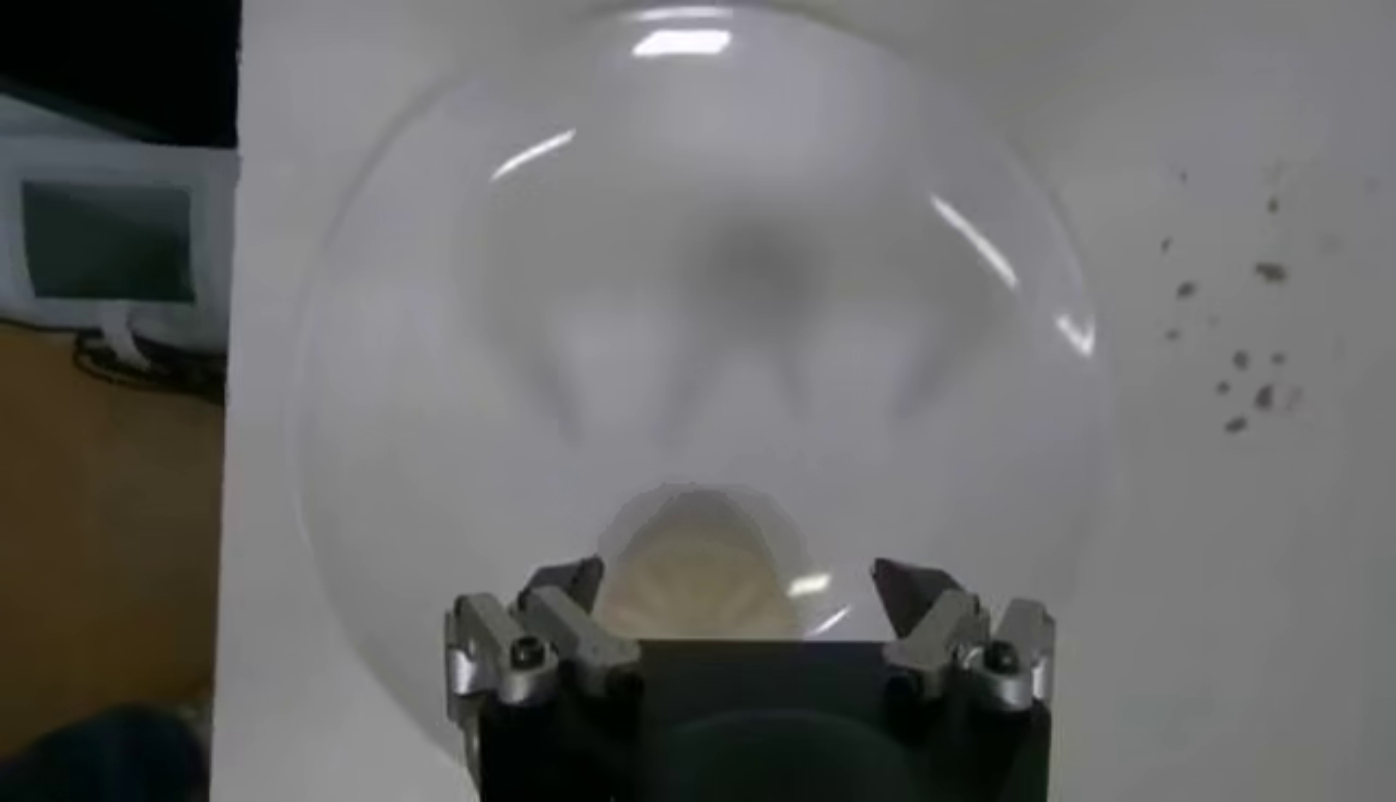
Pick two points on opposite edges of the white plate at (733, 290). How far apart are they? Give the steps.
True size ≈ 31.9 cm
Edge pixels: (289, 444), (1070, 250)
Apparent size = √((1070 − 289)² + (444 − 250)²) = 805 px
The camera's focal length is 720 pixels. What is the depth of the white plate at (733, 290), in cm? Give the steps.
Distance from the camera = focal length × true size / apparent size = 720 × 31.9 / 805 = 28.5 cm
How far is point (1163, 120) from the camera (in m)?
0.316
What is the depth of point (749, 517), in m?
0.302
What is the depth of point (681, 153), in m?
0.291
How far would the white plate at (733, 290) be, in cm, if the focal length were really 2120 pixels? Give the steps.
Distance from the camera = focal length × true size / apparent size = 2120 × 31.9 / 805 = 84.0 cm
